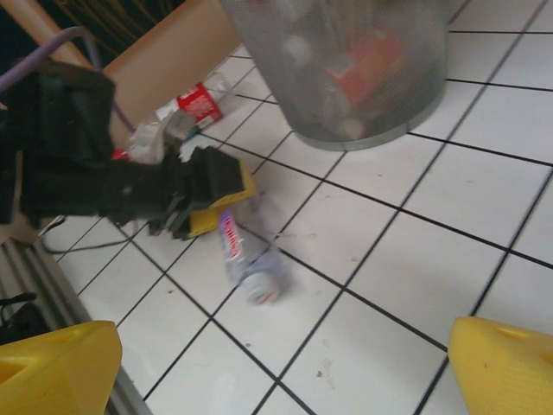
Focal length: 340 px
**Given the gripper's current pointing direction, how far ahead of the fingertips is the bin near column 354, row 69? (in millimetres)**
287

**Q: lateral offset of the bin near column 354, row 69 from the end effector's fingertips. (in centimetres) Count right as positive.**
7.2

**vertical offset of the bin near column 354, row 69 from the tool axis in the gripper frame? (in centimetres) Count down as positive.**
-4.8

